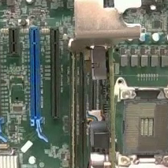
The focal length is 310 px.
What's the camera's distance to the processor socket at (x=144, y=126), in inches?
12.8

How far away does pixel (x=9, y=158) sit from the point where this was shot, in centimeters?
31.5

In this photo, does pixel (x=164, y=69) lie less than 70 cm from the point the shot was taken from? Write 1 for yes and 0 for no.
1

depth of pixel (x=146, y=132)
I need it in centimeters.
32.5

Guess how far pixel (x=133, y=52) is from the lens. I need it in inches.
12.7

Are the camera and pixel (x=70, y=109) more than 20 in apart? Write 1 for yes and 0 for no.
0

